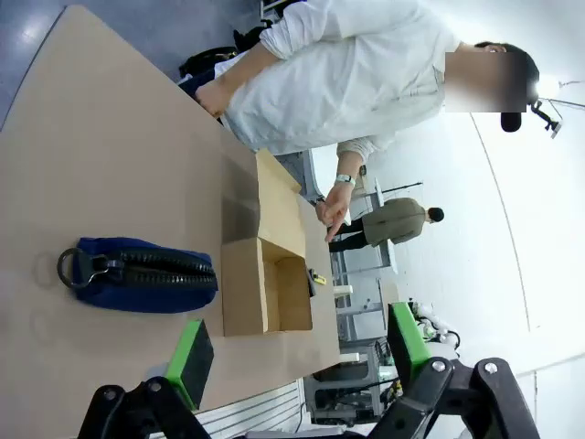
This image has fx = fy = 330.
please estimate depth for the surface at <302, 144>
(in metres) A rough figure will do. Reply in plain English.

The surface at <302, 144> sits about 0.9 m away.

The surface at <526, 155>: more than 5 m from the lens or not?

No

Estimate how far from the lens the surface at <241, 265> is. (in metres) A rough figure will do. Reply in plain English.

Roughly 0.6 m.

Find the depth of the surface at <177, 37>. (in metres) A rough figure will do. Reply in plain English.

Around 1.9 m.

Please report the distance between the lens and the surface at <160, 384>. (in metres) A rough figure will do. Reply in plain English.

I'd estimate 0.1 m.

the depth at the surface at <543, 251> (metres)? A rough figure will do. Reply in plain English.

That's 3.3 m.

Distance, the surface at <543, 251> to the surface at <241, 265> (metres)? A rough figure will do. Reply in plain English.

They're about 4.2 m apart.

